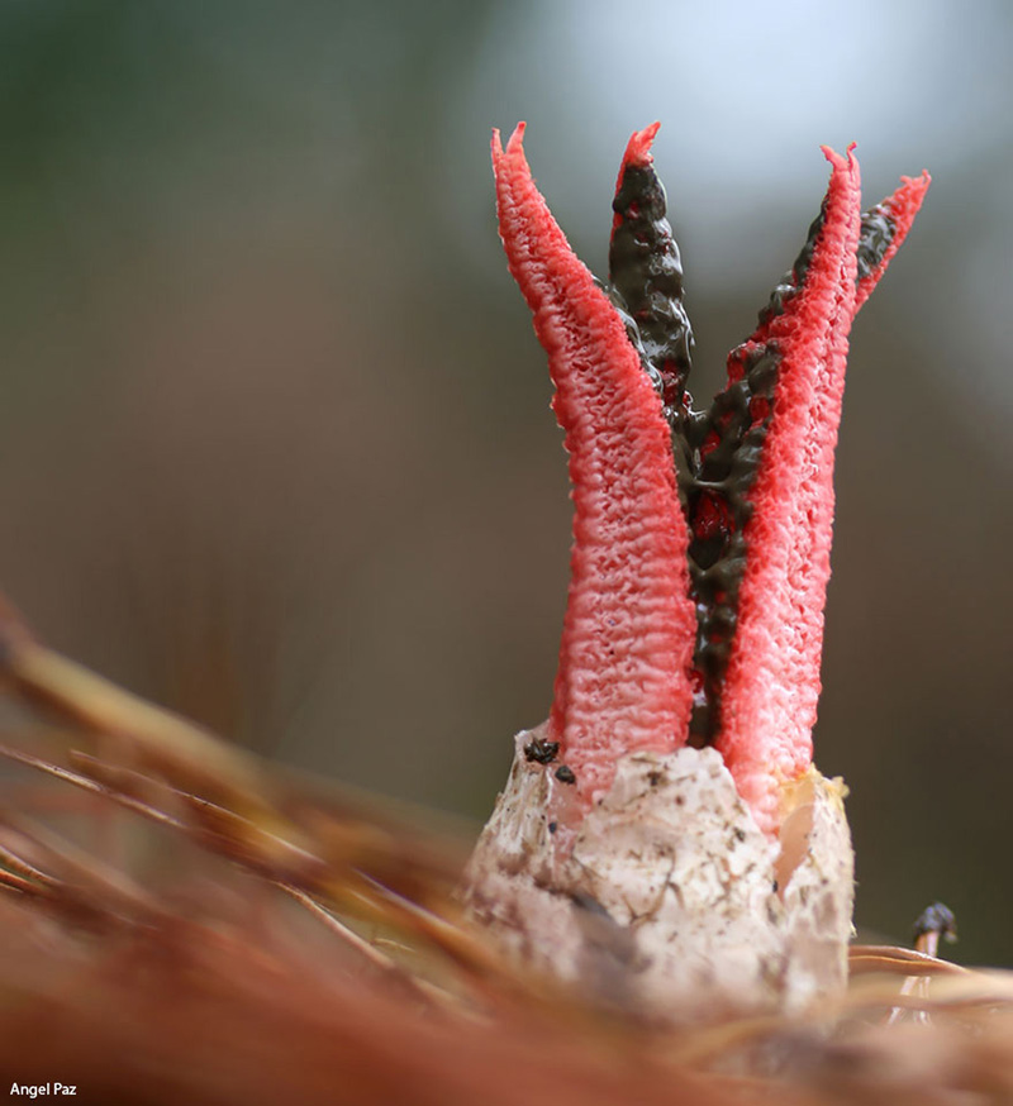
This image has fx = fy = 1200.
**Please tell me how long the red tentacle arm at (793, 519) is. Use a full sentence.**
At its longest, the red tentacle arm at (793, 519) measures roughly 0.056 meters.

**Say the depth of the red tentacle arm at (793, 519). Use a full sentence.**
The red tentacle arm at (793, 519) appears at a camera distance of 0.099 meters.

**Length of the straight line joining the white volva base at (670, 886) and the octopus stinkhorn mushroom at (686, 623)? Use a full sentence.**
The segment joining the white volva base at (670, 886) and the octopus stinkhorn mushroom at (686, 623) has a length of 0.021 meters.

